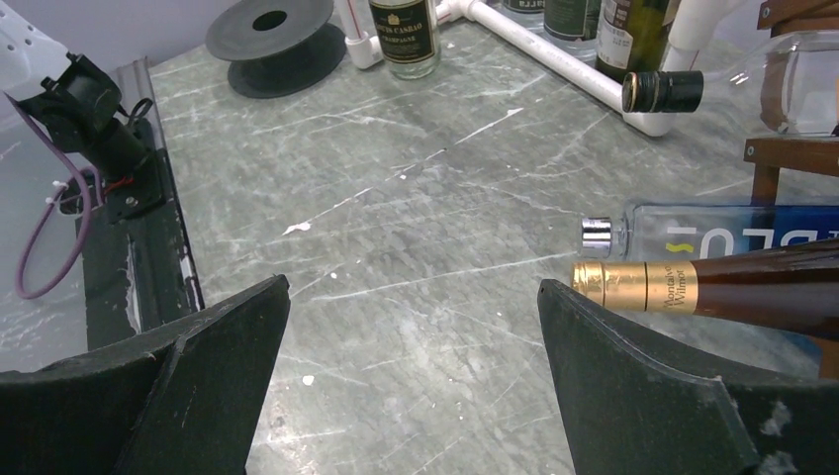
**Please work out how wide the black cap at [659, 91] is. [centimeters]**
2.8 cm

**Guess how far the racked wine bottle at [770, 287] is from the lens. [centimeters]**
21.6 cm

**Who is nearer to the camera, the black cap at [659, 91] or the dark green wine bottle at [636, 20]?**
the black cap

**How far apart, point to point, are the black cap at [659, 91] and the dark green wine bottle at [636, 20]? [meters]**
0.203 m

